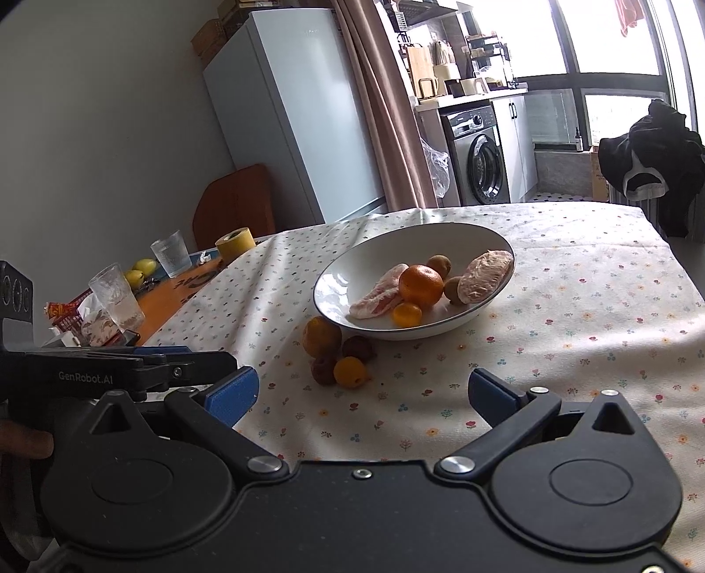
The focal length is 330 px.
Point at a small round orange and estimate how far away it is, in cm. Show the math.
Pixel: (419, 283)
Edges: (400, 276), (441, 295)
Span in the image = √((441 - 400)² + (295 - 276)²) = 45 px
Actual span ≈ 4.3 cm
Distance from the camera = focal length × actual span / span in the image = 330 × 4.3 / 45 = 31.5 cm
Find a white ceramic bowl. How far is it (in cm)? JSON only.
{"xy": [353, 273], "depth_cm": 38.8}
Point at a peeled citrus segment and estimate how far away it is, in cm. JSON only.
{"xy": [383, 297], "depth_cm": 32.3}
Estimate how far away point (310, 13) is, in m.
0.912
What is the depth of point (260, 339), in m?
0.363
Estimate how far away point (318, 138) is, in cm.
107.8
